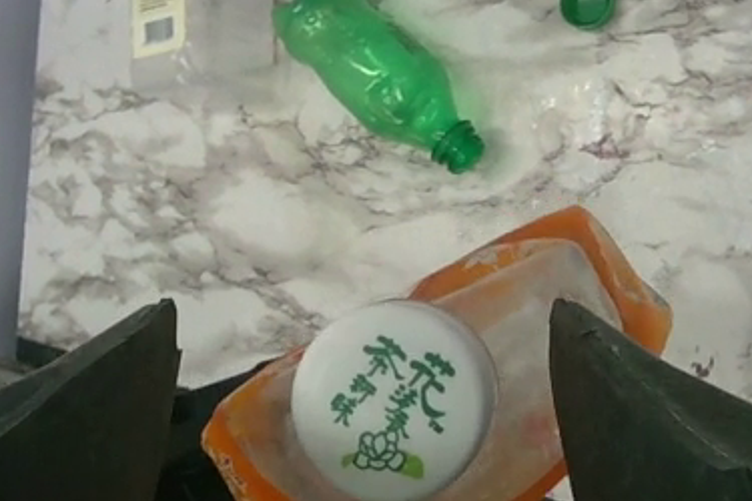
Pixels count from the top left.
Would the claim that the slim green bottle @ (373, 67) is smaller than the small white cap @ (396, 385) be incorrect for the real objects?
yes
Is the arm more likely to bump nearby things while moving the slim green bottle @ (373, 67) than while moving the small white cap @ (396, 385)?
yes
For a time-of-flight sensor at the lens, would the slim green bottle @ (373, 67) or the small white cap @ (396, 385) return its echo earlier? Answer the small white cap @ (396, 385) or the slim green bottle @ (373, 67).
the small white cap
